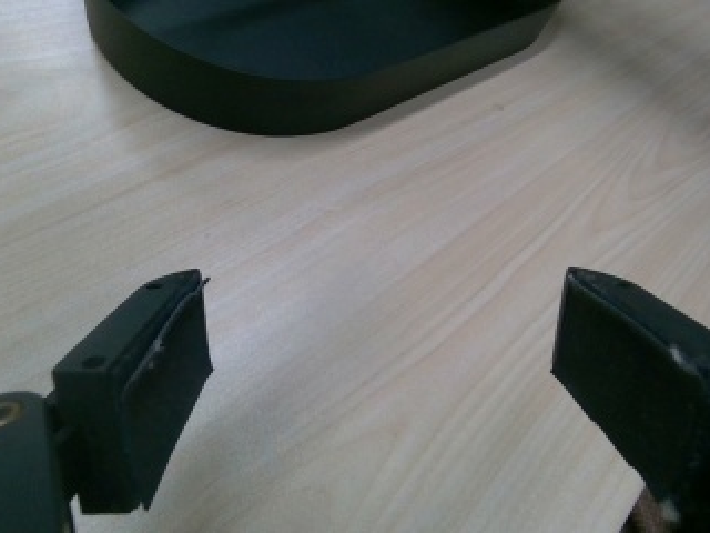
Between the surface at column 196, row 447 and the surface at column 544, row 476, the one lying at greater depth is the surface at column 544, row 476.
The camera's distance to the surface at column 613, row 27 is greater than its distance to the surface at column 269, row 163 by 15.9 centimetres.
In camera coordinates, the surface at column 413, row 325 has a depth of 17.5 centimetres.
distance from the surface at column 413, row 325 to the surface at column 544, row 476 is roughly 6.5 centimetres
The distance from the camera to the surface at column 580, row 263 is 21.6 centimetres.
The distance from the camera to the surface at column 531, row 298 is 19.7 centimetres.
